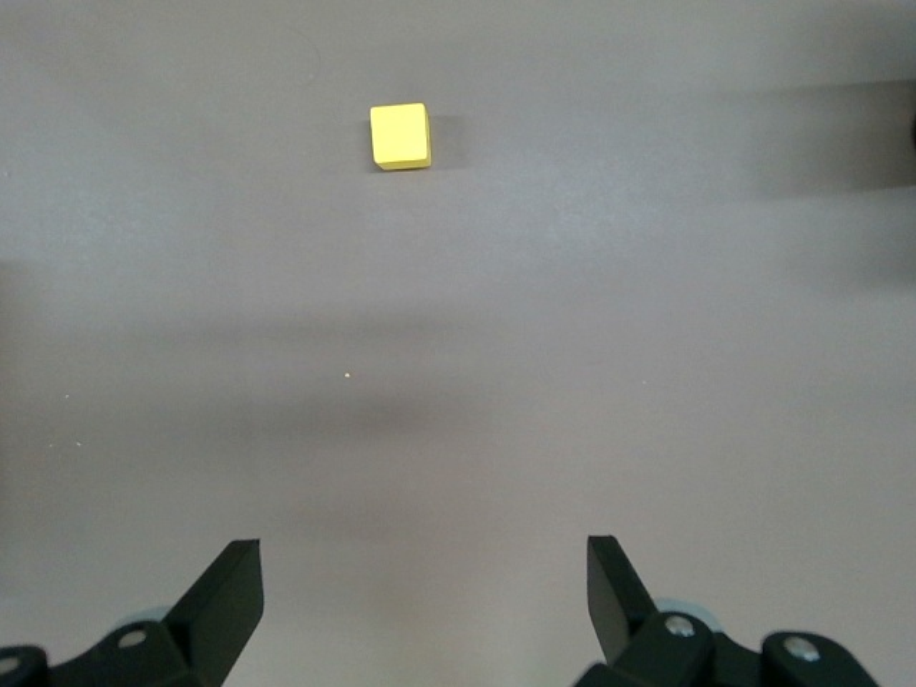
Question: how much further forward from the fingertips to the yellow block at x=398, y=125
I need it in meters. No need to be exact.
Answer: The yellow block at x=398, y=125: 0.36 meters.

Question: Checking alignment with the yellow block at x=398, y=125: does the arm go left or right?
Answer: Left, I think.

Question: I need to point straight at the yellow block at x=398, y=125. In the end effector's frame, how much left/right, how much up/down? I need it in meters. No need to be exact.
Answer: The gripper should go 0.04 meters left and 0.22 meters up.

